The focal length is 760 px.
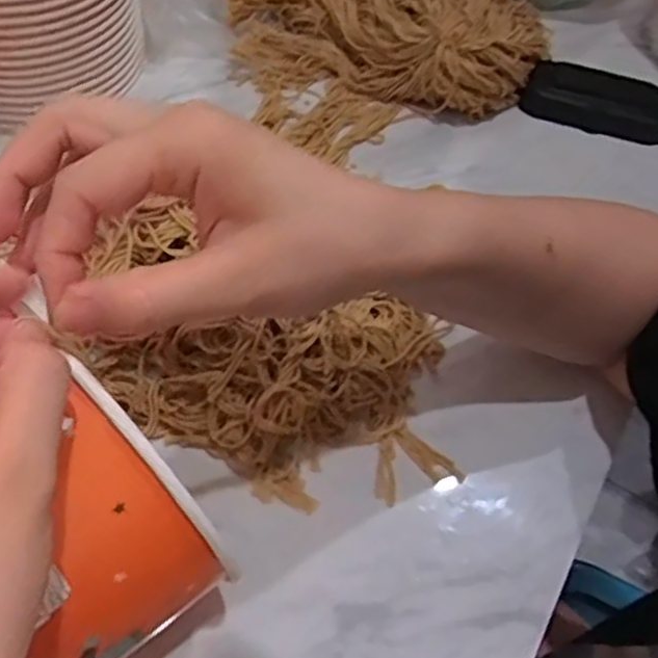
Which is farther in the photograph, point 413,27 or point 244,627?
point 413,27

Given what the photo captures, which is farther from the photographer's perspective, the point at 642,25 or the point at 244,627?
the point at 642,25

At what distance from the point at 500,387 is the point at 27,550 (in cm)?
31.7

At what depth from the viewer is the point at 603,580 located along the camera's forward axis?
715mm

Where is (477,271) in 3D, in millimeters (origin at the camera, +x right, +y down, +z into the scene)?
(58, -23, 303)

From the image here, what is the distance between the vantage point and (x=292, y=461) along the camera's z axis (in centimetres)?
41.3

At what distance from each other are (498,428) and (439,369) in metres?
0.046

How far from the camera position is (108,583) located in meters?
0.255

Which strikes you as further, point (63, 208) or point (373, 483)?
point (373, 483)

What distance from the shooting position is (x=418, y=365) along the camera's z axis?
45.3cm

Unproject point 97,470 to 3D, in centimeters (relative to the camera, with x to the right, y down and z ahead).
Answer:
(-7.6, 4.6, 24.7)

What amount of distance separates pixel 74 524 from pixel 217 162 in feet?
0.408

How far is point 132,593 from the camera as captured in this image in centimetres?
26.4

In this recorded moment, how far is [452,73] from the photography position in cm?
53.6

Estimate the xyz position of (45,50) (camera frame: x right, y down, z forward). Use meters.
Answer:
(-0.187, -0.183, 0.479)

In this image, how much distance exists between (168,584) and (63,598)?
0.127 ft

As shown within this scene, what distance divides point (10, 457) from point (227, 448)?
0.218 metres

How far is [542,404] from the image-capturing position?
1.462 feet

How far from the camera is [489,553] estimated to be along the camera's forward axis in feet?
1.310

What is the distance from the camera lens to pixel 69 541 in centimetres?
24.4

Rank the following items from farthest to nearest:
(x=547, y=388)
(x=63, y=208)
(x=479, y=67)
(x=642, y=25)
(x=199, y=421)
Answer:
(x=642, y=25) > (x=479, y=67) > (x=547, y=388) > (x=199, y=421) > (x=63, y=208)

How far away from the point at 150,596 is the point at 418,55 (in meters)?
0.417

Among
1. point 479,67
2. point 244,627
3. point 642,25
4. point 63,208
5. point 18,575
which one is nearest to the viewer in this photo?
point 18,575
